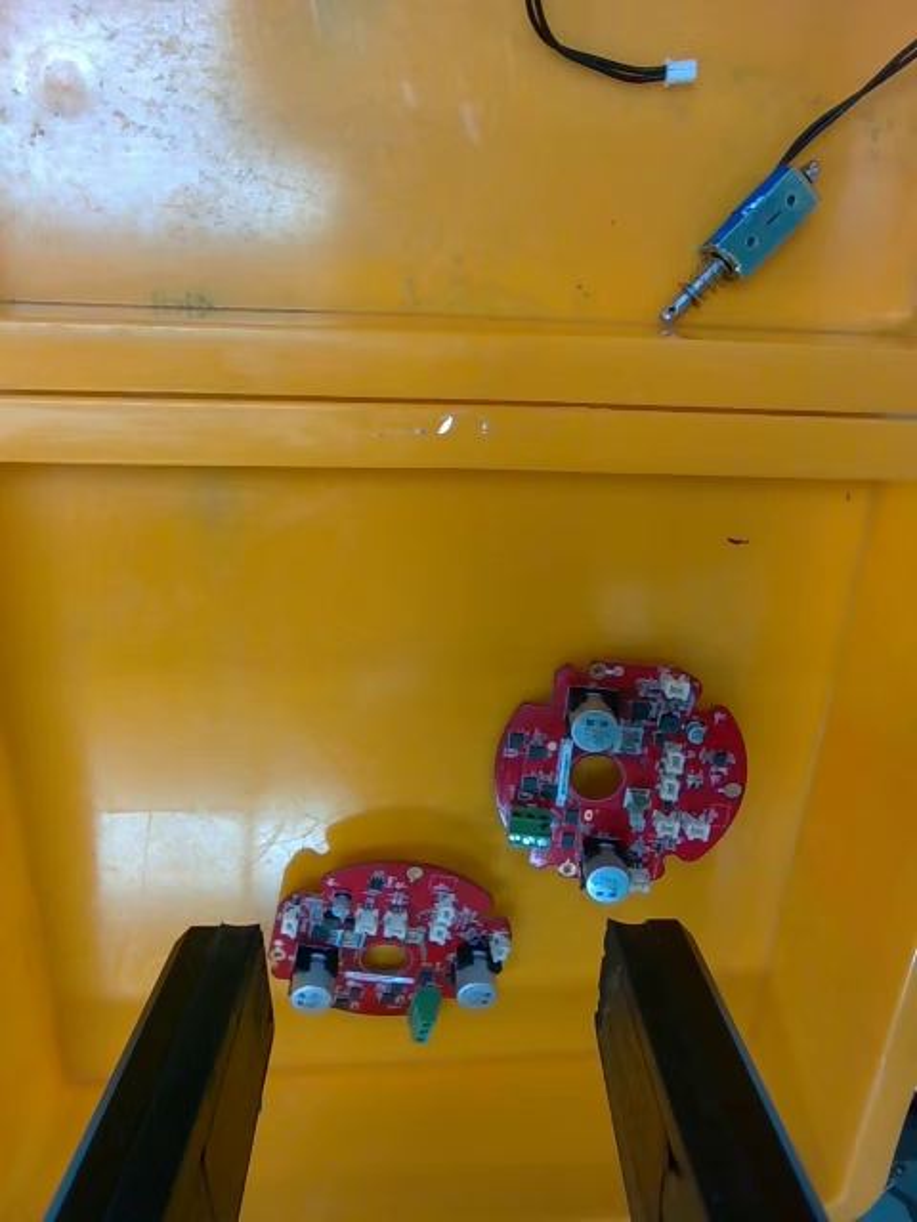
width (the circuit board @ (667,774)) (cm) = 9.0
